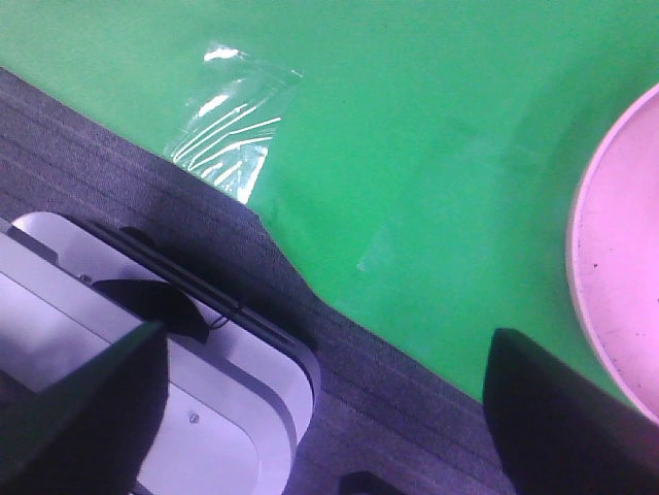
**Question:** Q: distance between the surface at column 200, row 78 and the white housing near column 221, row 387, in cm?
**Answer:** 36.6cm.

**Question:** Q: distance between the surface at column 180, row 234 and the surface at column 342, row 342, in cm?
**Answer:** 44.7cm.

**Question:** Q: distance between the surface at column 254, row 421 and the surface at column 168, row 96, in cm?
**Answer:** 37.1cm.

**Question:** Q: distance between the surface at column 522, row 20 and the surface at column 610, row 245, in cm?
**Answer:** 13.1cm.

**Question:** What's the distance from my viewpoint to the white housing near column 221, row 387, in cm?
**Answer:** 56.2cm.

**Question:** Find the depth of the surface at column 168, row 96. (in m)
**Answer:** 0.312m.

